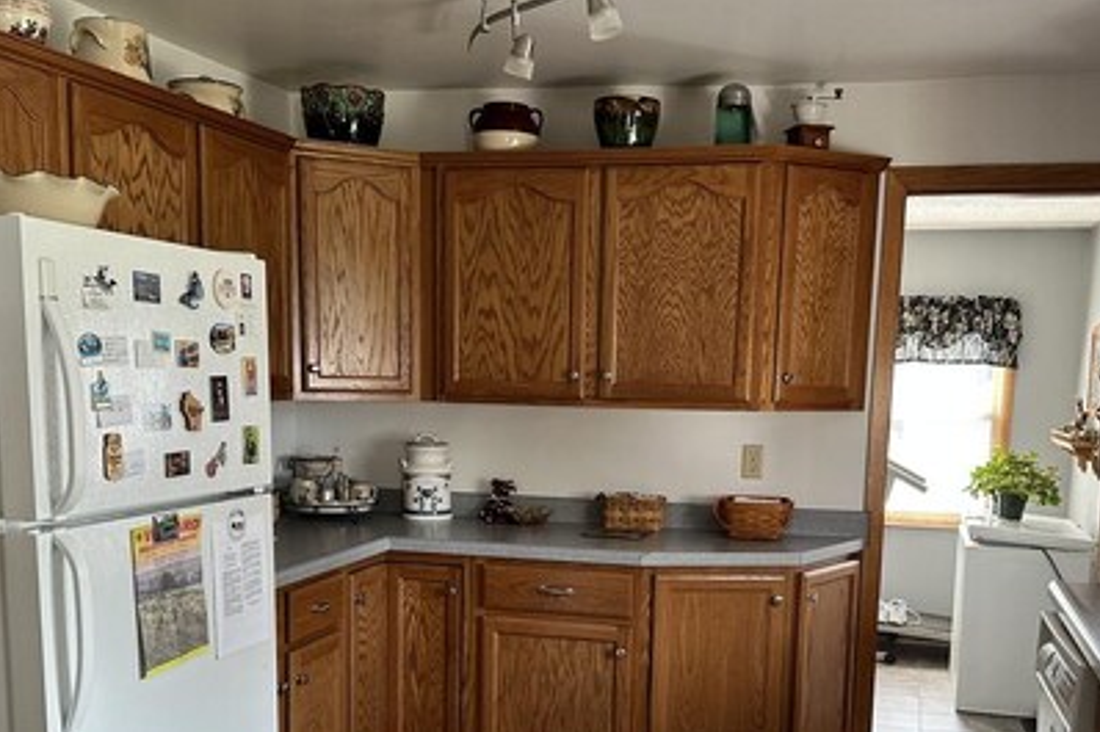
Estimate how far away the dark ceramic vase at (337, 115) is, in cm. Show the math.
Endpoints: (300, 111), (385, 111)
Actual size ≈ 26.3 cm
Apparent size = 385 − 300 = 85 px
Focal length ≈ 1250 px
Distance from the camera = focal length × actual size ÷ apparent size = 1250 × 26.3 ÷ 85 = 386.8 cm
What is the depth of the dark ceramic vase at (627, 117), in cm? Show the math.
Endpoints: (593, 118), (660, 118)
Actual size ≈ 20.3 cm
Apparent size = 660 − 593 = 67 px
Distance from the camera = focal length × actual size ÷ apparent size = 1250 × 20.3 ÷ 67 = 378.7 cm
